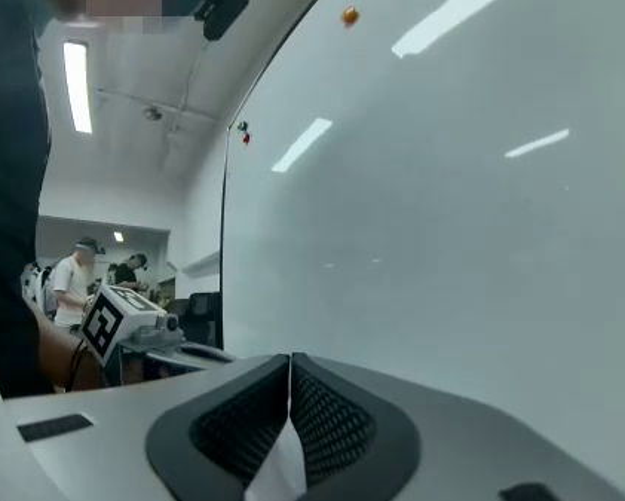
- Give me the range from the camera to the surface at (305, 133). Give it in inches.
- 12.8 inches
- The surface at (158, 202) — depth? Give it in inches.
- 122.6 inches
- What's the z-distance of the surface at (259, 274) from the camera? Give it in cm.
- 43.3 centimeters
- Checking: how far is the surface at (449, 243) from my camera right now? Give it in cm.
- 16.0 centimeters
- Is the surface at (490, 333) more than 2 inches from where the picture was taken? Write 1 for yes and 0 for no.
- 1
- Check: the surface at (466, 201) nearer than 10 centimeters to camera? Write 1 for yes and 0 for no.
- 0
